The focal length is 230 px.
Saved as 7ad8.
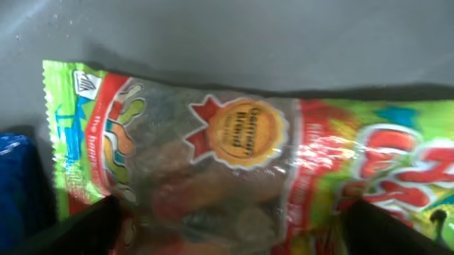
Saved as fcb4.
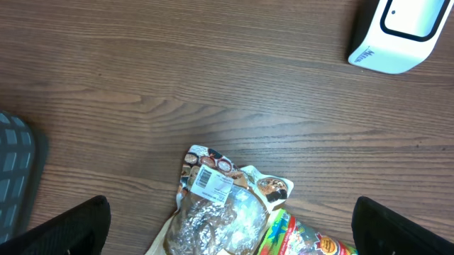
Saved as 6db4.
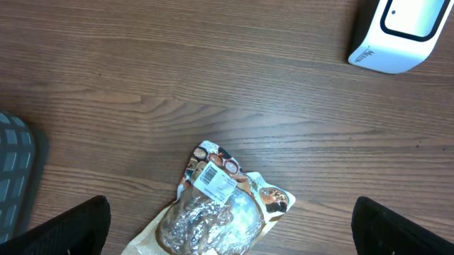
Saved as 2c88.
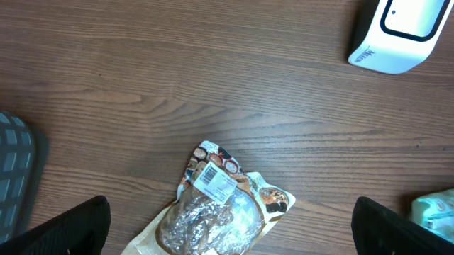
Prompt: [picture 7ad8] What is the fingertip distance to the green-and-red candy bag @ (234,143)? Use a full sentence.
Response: The gap between the jaw tips and the green-and-red candy bag @ (234,143) is about 33 mm.

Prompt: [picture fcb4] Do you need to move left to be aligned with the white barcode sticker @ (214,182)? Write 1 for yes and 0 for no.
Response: 1

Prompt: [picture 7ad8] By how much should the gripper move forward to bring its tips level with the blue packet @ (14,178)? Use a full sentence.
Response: The forward distance from the fingertips along the gripper's pointing direction to the blue packet @ (14,178) is 6 mm.

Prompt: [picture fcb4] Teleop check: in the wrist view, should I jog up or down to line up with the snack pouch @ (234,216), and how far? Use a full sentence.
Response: The up/down move of the end effector in its own frame that lines it up with the snack pouch @ (234,216) is 165 mm down.

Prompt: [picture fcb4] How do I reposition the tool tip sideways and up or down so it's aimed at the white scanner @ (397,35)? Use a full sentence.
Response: Aiming the tool tip at the white scanner @ (397,35) without moving forward requires 220 mm to the right and 50 mm up.

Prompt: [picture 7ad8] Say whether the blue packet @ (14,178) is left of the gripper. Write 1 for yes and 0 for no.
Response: 1

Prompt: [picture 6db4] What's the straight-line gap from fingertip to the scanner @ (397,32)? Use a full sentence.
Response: Measured at the fingertips, my distance to the scanner @ (397,32) is 339 mm.

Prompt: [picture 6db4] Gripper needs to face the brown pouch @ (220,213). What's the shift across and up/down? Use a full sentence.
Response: To face the brown pouch @ (220,213) head-on, the hand should translate 9 mm to the left and 164 mm down.

